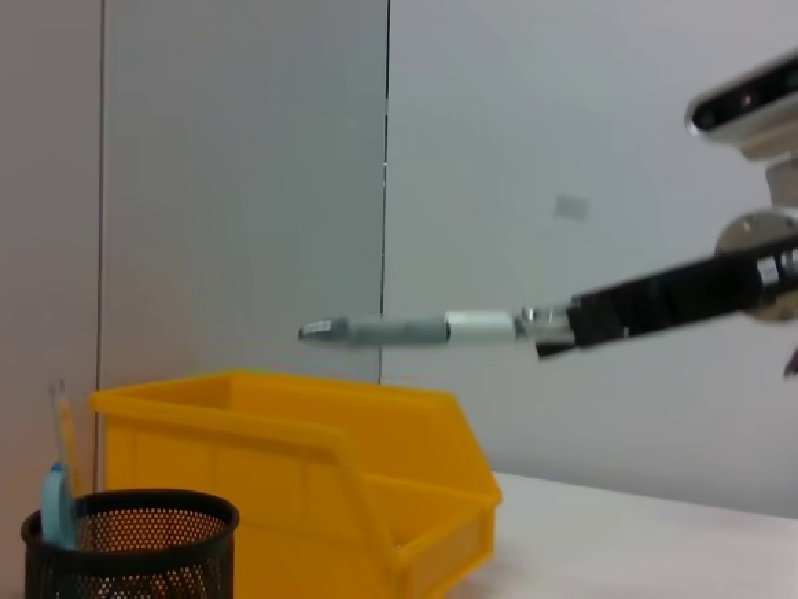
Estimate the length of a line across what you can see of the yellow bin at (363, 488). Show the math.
Physical span: about 24.1 cm
Edges: (105, 485), (496, 485)
Span in the image = 496 - 105 = 391 px
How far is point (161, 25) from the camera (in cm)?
58.5
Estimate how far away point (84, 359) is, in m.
0.532
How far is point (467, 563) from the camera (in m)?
0.488
